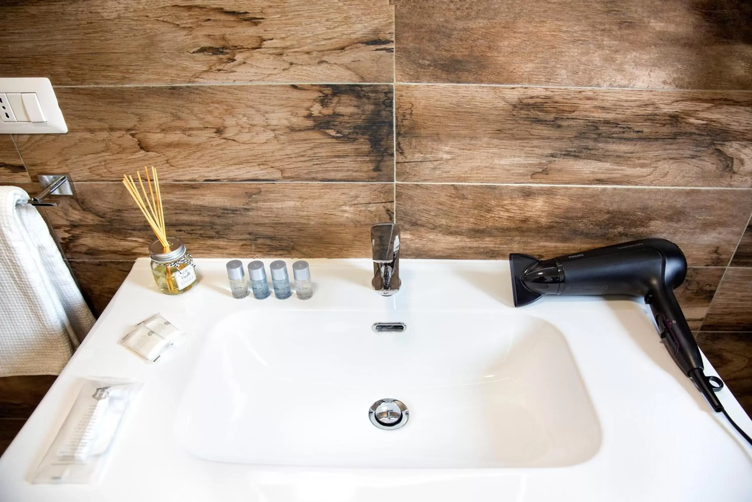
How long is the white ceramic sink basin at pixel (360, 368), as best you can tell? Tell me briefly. About 511 millimeters.
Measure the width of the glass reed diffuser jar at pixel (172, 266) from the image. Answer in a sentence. I'd estimate 57 millimeters.
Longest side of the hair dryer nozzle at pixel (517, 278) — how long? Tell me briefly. Roughly 68 millimeters at its longest.
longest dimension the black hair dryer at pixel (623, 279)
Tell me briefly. Probably 316 millimeters.
